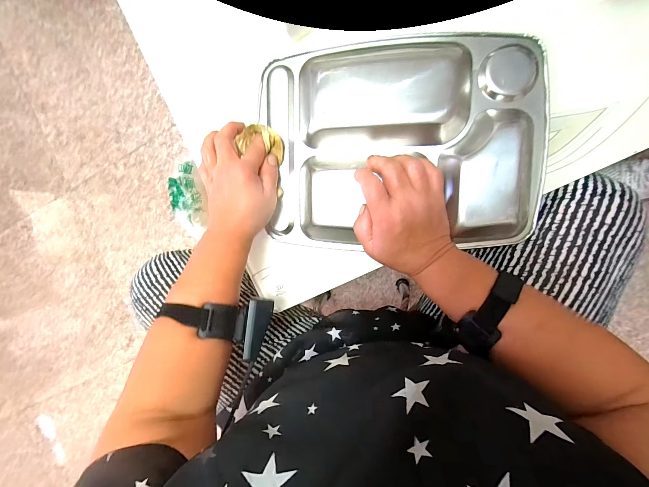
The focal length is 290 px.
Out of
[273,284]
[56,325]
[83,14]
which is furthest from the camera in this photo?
[56,325]

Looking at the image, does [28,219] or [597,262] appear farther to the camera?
[28,219]

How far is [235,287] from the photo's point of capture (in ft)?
1.063

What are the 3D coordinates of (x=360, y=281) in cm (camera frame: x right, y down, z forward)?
(10.0, 10.4, 80.0)

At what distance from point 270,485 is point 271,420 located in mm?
41

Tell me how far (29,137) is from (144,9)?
0.846 metres

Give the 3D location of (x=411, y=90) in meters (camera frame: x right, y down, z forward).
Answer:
(0.097, -0.171, 0.321)

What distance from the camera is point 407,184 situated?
299mm

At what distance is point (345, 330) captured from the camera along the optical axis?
396 millimetres

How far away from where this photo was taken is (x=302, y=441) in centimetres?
20.9

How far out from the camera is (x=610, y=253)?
301 mm

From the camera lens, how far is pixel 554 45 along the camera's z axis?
357 millimetres

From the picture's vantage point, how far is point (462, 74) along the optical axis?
0.327m

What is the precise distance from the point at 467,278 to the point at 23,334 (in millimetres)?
1354

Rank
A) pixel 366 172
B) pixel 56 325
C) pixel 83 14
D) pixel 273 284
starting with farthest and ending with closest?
pixel 56 325 → pixel 83 14 → pixel 273 284 → pixel 366 172

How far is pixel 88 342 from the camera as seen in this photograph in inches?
37.19

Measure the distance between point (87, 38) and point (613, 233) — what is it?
1.288 m

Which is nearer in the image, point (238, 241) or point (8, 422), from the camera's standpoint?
point (238, 241)

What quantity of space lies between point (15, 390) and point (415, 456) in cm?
141.7

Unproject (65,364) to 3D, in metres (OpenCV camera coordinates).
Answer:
(-0.864, 0.402, 0.959)

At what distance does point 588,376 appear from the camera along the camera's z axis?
8.96 inches

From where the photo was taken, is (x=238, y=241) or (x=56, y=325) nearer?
(x=238, y=241)

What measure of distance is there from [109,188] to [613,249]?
1144 mm
